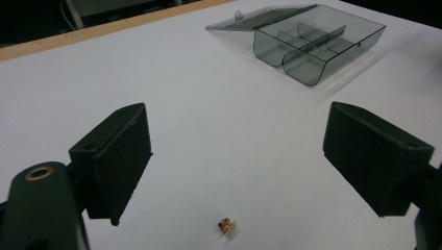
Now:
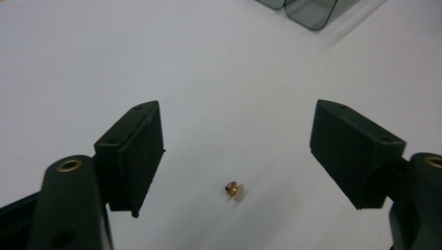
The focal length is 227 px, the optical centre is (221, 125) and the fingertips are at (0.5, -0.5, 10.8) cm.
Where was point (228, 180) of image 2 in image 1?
[221, 217]
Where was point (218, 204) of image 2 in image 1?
[210, 240]
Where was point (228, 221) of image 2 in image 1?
out of view
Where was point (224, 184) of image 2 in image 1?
[217, 221]
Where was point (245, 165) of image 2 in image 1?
[239, 203]
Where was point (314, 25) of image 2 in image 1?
[309, 81]
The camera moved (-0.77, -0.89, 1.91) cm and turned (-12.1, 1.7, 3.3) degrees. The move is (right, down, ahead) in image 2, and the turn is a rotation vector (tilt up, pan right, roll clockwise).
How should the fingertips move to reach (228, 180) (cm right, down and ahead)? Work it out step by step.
In image 1: (221, 217)
Lens distortion: small
Corrected for the turn = (221, 217) rotated by (12.1, -1.7, -3.3) degrees = (218, 165)
Shift in y = 165 - 180 = -15 px
Pixels from centre = 165 - 125 = 40 px
Depth = (focal length × move down - pixels from centre × move ahead) / shift = (227 × (-0.89) - 40 × 1.91) / (-15) = (-202.03 - 76.4) / (-15) = -278.43 / (-15) = 18.6 cm
Right of the camera = (x - centre x) × depth / focal length = (228 - 221) × 18.6 / 227 = 0.6 cm
Down from the camera = (y - centre y) × depth / focal length = (180 - 125) × 18.6 / 227 = 4.5 cm
Offset = (right, down, depth) - fingertips = (0.6, 4.5, 18.6) - (0.5, -0.5, 10.8) = (0.1, 5.0, 7.8) cm
If I closed now, would that point be between the fingertips? no
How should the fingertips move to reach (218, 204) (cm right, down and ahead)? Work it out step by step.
In image 1: (210, 240)
Lens distortion: small
Corrected for the turn = (210, 240) rotated by (12.1, -1.7, -3.3) degrees = (209, 186)
Shift in y = 186 - 204 = -18 px
Pixels from centre = 186 - 125 = 61 px
Depth = (focal length × move down - pixels from centre × move ahead) / shift = (227 × (-0.89) - 61 × 1.91) / (-18) = (-202.03 - 116.51) / (-18) = -318.54 / (-18) = 17.7 cm
Right of the camera = (x - centre x) × depth / focal length = (218 - 221) × 17.7 / 227 = -0.2 cm
Down from the camera = (y - centre y) × depth / focal length = (204 - 125) × 17.7 / 227 = 6.2 cm
Offset = (right, down, depth) - fingertips = (-0.2, 6.2, 17.7) - (0.5, -0.5, 10.8) = (-0.7, 6.7, 6.9) cm
If I closed now, would that point be between the fingertips? no
